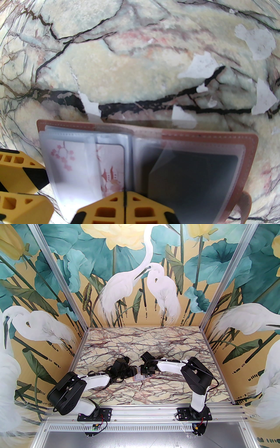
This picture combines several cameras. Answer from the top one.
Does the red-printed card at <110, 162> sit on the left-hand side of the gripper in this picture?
Yes.
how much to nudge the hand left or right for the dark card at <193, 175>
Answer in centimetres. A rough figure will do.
Right 3 cm.
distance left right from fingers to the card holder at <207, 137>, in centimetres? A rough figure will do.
Right 4 cm.
